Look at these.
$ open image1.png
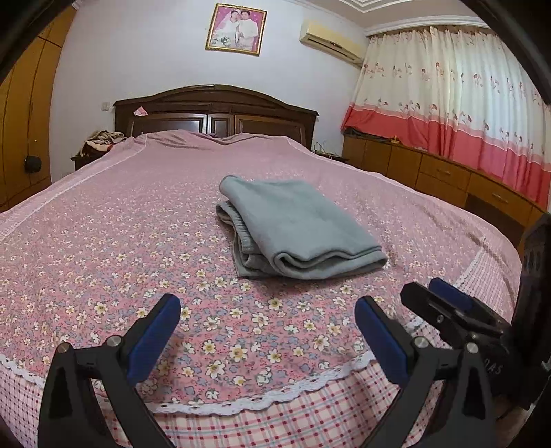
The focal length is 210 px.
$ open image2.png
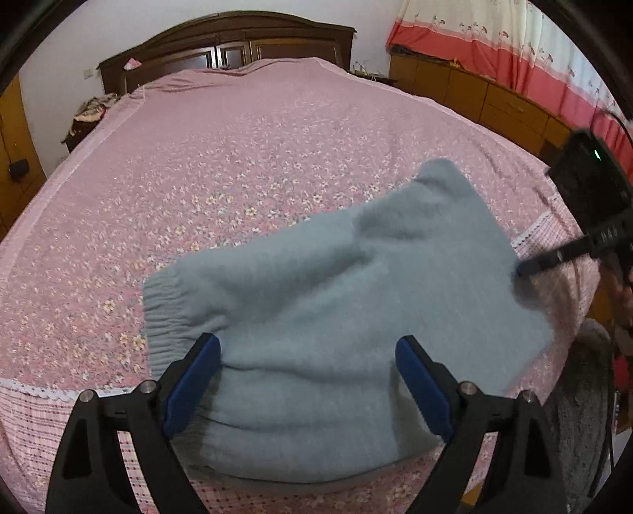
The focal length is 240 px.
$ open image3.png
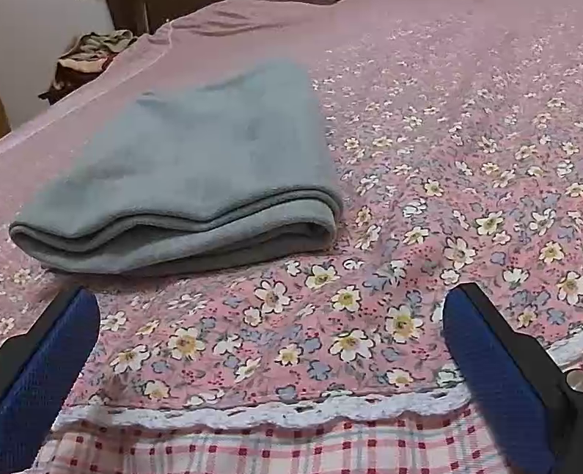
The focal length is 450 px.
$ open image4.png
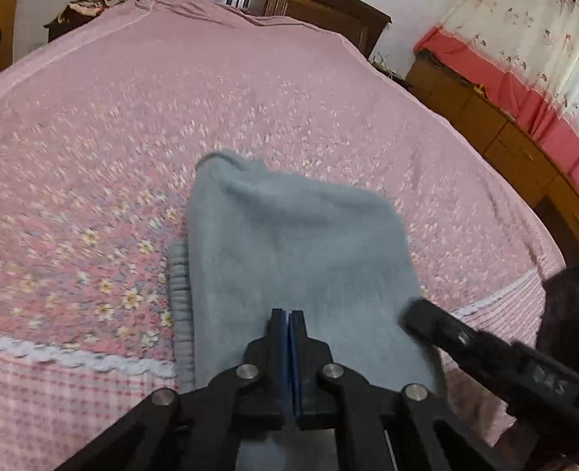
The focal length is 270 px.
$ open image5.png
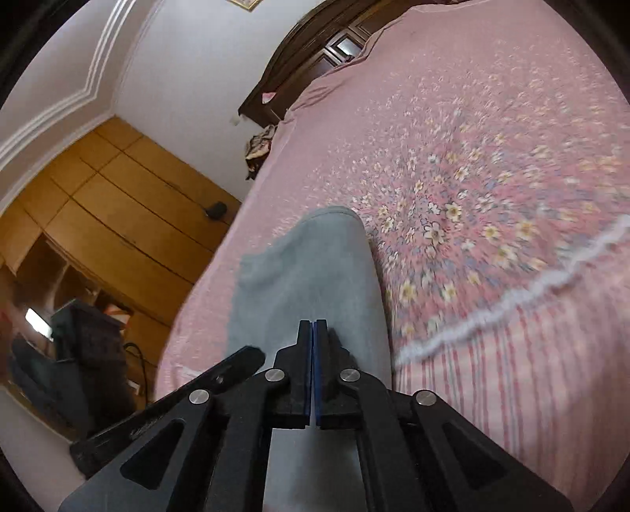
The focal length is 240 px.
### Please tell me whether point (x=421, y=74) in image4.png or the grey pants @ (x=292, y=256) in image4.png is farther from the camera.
The farther one is point (x=421, y=74) in image4.png.

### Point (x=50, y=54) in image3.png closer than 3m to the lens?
Yes

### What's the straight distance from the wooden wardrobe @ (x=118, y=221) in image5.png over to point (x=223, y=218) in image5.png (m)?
Best guess: 1.188m.

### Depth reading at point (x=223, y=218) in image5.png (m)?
I'd estimate 2.557m.

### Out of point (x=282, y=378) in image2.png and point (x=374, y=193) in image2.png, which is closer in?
The nearer one is point (x=282, y=378) in image2.png.

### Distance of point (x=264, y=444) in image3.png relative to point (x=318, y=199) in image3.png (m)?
Close to 0.107m.

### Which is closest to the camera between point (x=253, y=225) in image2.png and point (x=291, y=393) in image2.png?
That would be point (x=291, y=393) in image2.png.

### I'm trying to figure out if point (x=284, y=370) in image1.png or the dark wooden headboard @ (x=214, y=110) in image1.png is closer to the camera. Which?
The nearer one is point (x=284, y=370) in image1.png.

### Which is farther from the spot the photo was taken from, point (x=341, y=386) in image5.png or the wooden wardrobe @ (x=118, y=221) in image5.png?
It's the wooden wardrobe @ (x=118, y=221) in image5.png.

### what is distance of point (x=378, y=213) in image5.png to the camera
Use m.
Its depth is about 0.188m.

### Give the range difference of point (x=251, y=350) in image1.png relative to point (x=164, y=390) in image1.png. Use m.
Around 0.045m deeper.

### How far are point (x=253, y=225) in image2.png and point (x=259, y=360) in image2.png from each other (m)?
Looks like 0.127m.

